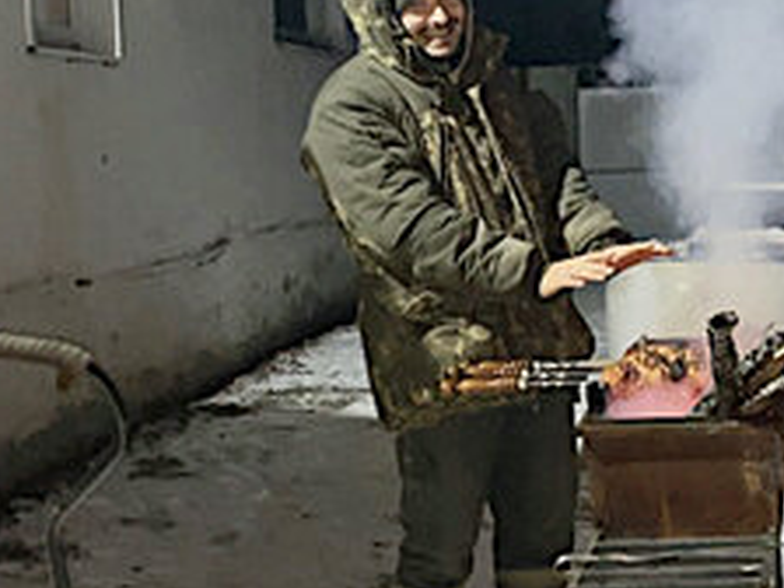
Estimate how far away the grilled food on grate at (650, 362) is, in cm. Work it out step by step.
Endpoints: (602, 374), (698, 361)
Actual size ≈ 25.9 cm
Size in pixels = √((698 − 602)² + (374 − 361)²) = 97 px
Focal length ≈ 1380 px
Depth = focal length × actual size ÷ size in pixels = 1380 × 25.9 ÷ 97 = 368.5 cm
